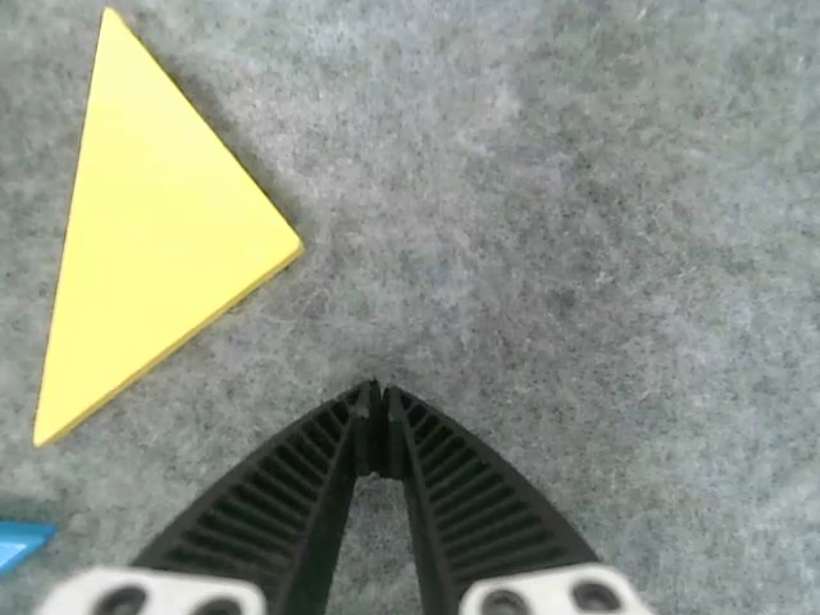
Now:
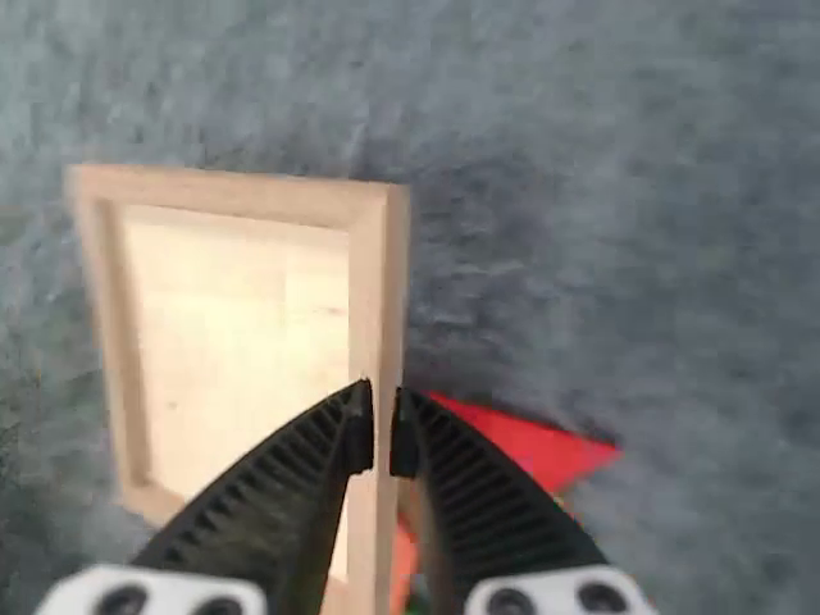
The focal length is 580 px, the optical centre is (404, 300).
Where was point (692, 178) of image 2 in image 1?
out of view
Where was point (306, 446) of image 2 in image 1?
on the gripper
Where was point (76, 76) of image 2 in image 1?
out of view
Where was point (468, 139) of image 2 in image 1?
out of view
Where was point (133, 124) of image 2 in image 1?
out of view
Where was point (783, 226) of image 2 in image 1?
out of view
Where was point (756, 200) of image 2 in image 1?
out of view
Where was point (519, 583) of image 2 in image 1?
on the gripper
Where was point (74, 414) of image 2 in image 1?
out of view
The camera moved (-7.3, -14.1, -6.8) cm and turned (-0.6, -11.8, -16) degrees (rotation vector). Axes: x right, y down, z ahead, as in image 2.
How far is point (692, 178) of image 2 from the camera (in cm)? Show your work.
Same point in image 1: out of view, so can't triangulate
Depth ≈ 20.6 cm
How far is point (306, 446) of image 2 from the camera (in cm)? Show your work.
Same point in image 1: it moves with the camera, so can't triangulate
Depth ≈ 10.3 cm
